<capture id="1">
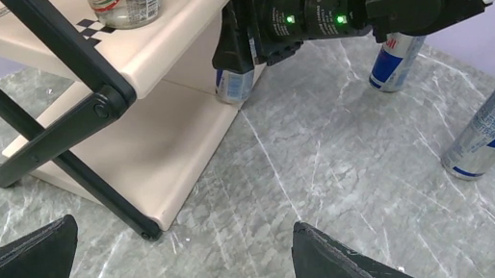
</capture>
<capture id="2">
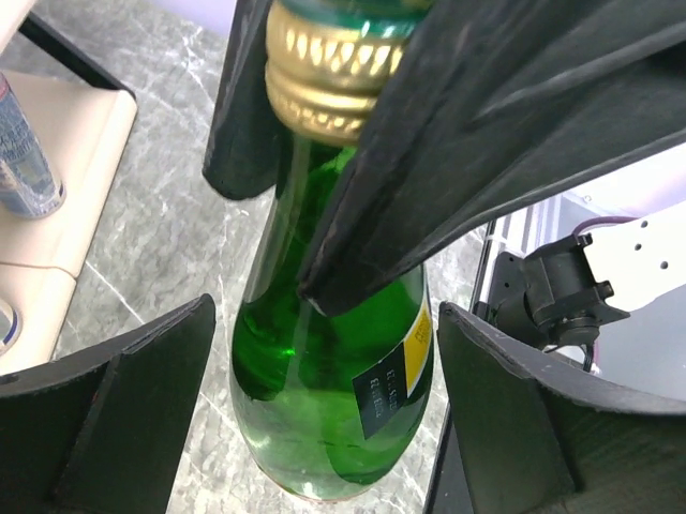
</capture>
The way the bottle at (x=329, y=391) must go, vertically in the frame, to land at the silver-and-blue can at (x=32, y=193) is up.
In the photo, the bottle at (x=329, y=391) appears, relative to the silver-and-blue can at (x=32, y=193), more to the right.
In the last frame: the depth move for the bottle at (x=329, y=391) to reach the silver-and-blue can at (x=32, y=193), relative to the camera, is farther
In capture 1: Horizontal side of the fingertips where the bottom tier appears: left
